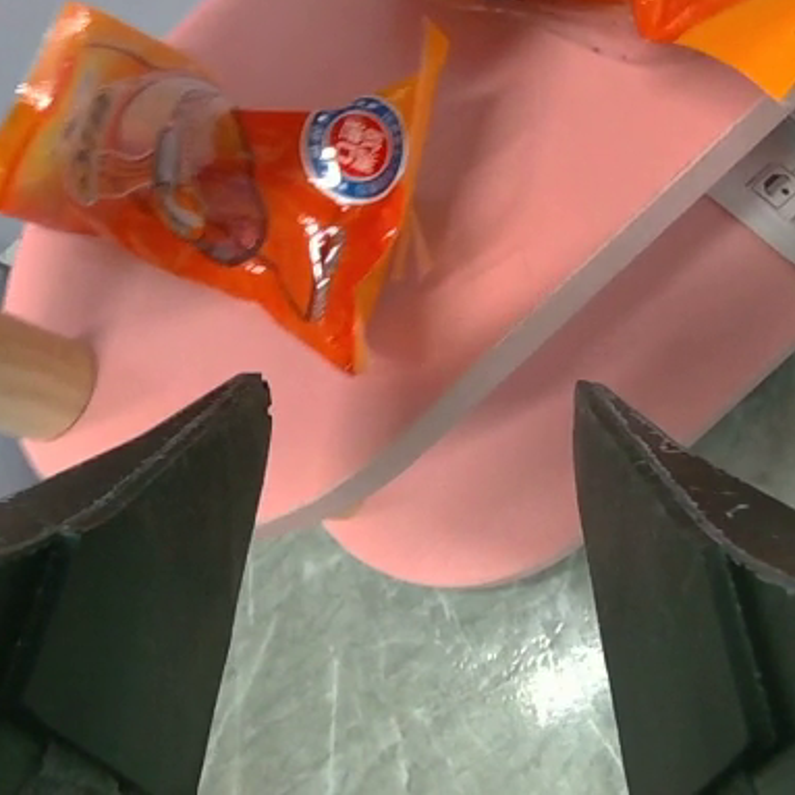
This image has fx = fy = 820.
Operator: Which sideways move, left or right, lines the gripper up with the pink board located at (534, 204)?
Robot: right
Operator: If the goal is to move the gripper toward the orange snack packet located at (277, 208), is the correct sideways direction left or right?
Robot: left
